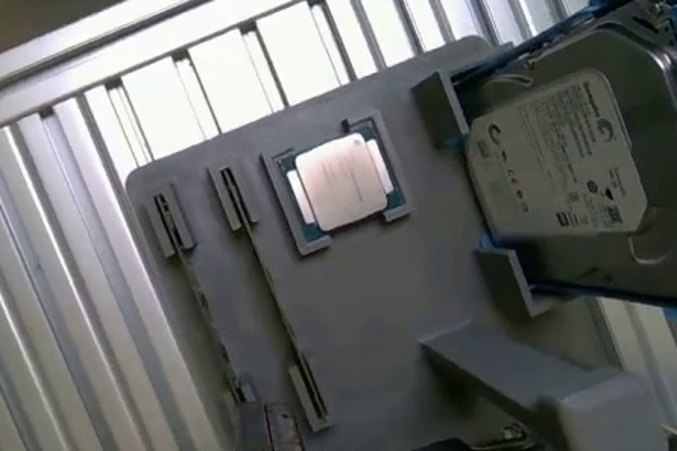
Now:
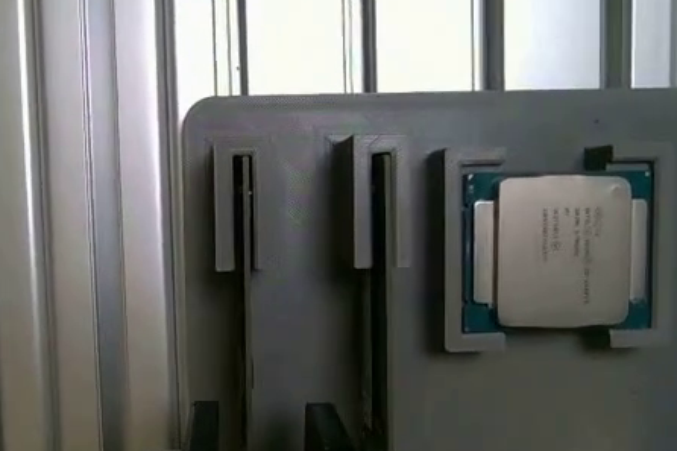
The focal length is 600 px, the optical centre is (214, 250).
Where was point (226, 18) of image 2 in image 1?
[129, 124]
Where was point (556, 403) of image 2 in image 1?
[378, 260]
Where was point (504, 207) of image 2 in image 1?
[301, 170]
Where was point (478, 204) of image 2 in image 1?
[289, 174]
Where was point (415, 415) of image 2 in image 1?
[305, 295]
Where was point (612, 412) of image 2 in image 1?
[410, 254]
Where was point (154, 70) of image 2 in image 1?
[101, 166]
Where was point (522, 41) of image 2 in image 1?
[289, 76]
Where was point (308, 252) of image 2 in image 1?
[215, 231]
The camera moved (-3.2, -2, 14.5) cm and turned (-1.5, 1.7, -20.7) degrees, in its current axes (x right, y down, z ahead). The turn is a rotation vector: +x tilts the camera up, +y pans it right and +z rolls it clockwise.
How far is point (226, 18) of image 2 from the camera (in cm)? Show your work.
Same point in image 1: (129, 124)
Lens distortion: small
Without the rotation = (129, 124) rotated by (1.5, -1.7, 20.7) degrees = (164, 82)
Disparity in y = 82 − 18 = 64 px
Pixels from centre = 82 − 250 = -168 px
Depth = (focal length × move down − pixels from centre × move ahead) / disparity = (600 × (-2) − (-168) × 14.5) / 64 = (-1200 − (-2436)) / 64 = 1236 / 64 = 19.3 cm
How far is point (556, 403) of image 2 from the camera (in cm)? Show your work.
Same point in image 1: (378, 260)
Lens distortion: small
Without the rotation = (378, 260) rotated by (1.5, -1.7, 20.7) degrees = (348, 298)
Disparity in x = 348 − 556 = -208 px
Pixels from centre = 348 − 214 = 134 px
Depth = (focal length × move right − pixels from centre × move ahead) / disparity = (600 × (-3.2) − 134 × 14.5) / (-208) = (-1920 − 1943) / (-208) = -3863 / (-208) = 18.6 cm
